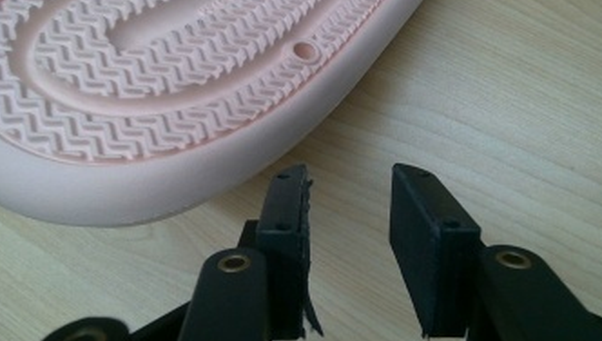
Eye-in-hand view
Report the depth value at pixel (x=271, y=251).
Pixel (x=271, y=251) sits about 7.9 centimeters away.

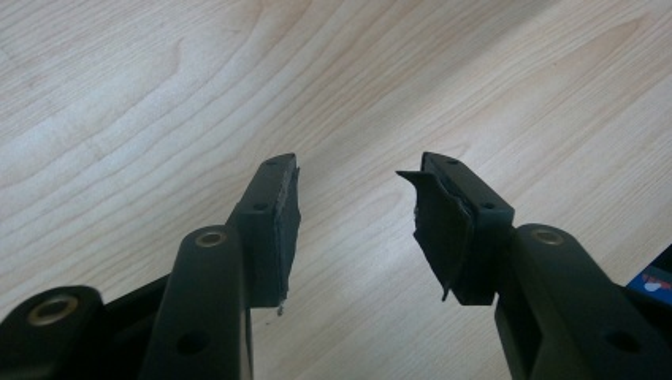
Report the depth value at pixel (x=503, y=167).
Pixel (x=503, y=167) sits about 19.8 centimeters away.

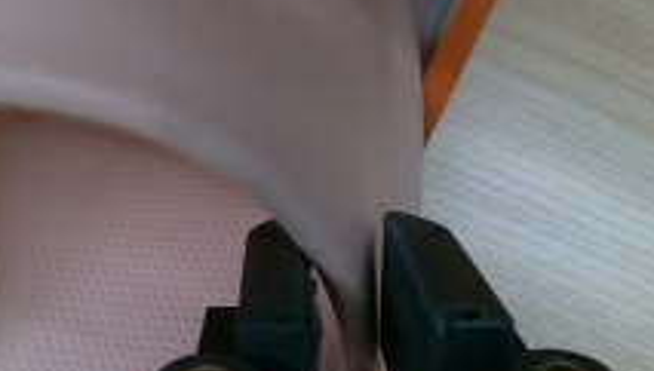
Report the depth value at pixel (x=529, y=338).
Pixel (x=529, y=338) sits about 17.0 centimeters away.

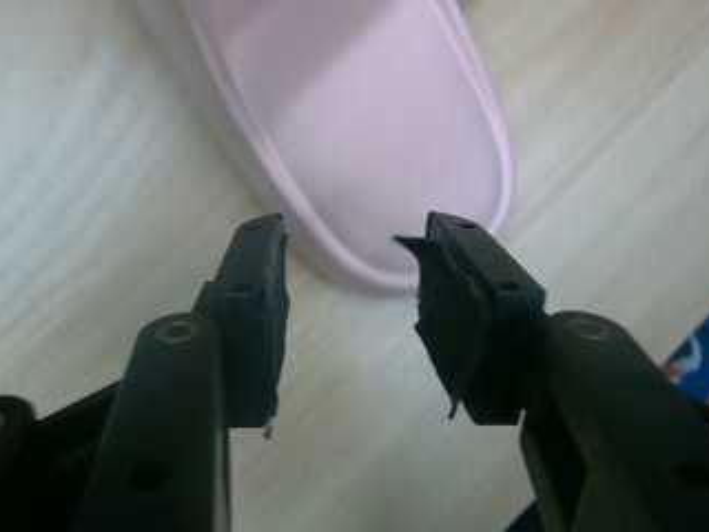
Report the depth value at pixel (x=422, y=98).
Pixel (x=422, y=98) sits about 19.1 centimeters away.

